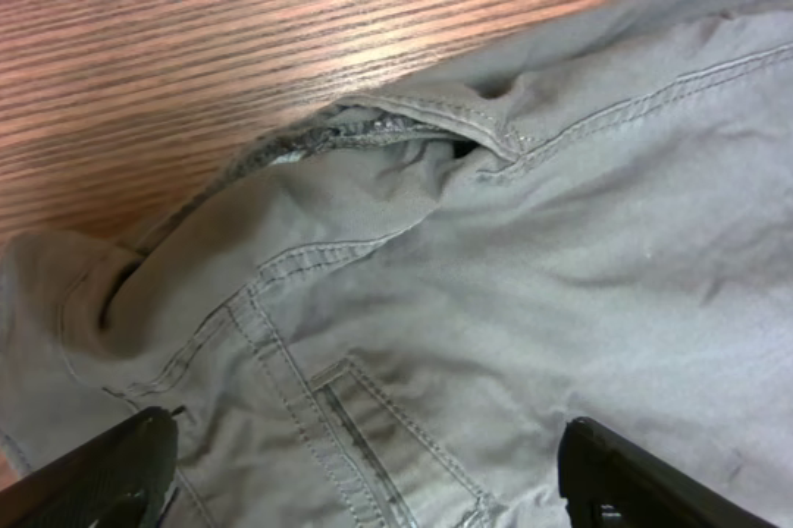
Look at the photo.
To bring the tool in line with the grey fabric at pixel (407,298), nudge it right.
The forward offset of the grey fabric from the gripper's fingertips along the gripper's axis is 9.4cm.
